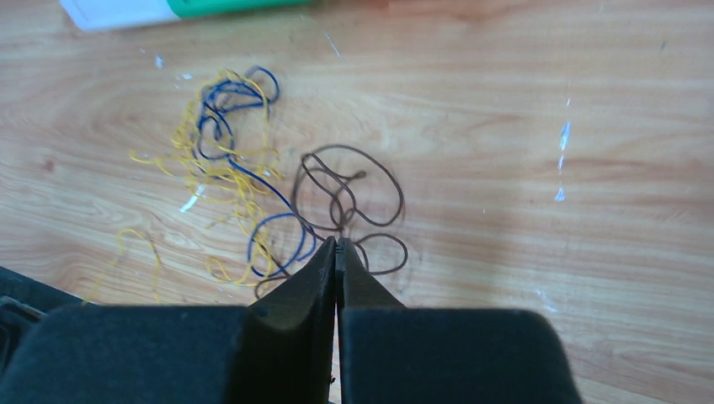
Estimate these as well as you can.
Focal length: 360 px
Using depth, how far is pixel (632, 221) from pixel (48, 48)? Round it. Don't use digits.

Fifty-five centimetres.

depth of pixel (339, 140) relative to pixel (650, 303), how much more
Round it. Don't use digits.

Seven centimetres.

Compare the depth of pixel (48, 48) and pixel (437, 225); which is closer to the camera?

Pixel (437, 225).

